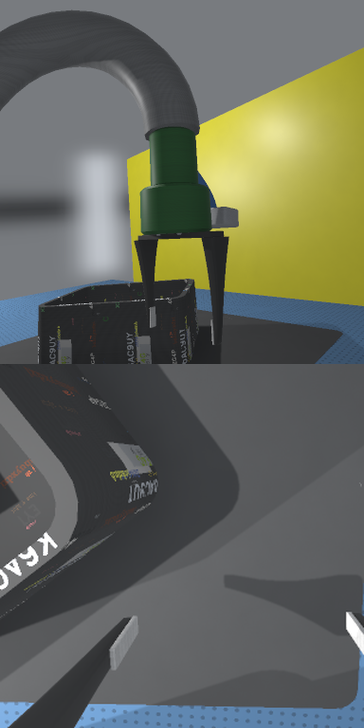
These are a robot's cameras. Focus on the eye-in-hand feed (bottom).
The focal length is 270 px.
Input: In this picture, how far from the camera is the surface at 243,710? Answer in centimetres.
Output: It's about 21.5 cm away.
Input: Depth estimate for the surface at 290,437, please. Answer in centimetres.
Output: Maybe 14.6 cm.
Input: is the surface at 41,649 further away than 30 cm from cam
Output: no
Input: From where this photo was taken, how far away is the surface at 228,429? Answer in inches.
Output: Roughly 6.0 in.
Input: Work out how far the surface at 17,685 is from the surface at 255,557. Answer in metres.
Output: approx 0.200 m
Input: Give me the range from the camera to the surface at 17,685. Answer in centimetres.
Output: Depth: 25.0 cm.
